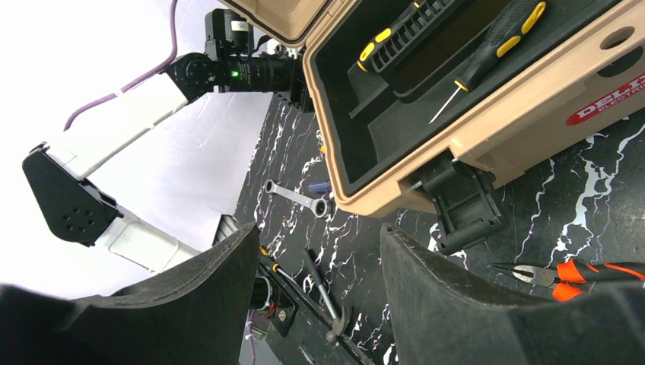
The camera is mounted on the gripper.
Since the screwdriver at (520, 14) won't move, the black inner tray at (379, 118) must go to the right in the image to meet it.
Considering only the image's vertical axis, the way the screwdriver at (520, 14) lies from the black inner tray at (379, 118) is up.
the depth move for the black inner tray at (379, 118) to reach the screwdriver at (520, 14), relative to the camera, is closer
